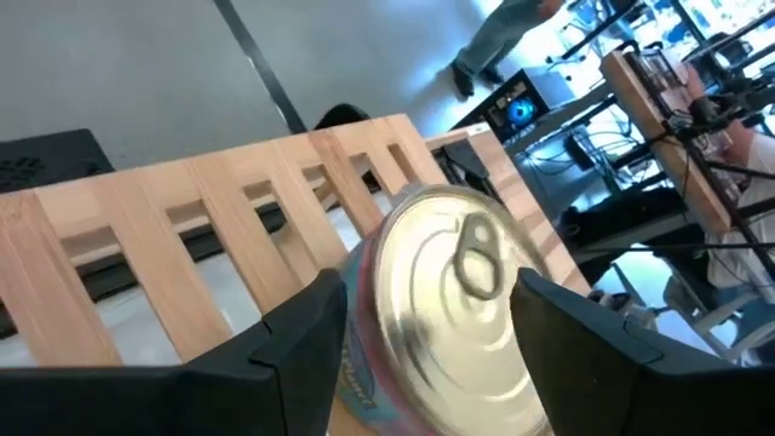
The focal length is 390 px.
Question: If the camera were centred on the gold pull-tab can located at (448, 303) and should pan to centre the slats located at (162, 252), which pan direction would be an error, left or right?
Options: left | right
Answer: right

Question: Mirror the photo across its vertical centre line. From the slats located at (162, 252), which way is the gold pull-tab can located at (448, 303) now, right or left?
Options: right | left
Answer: left

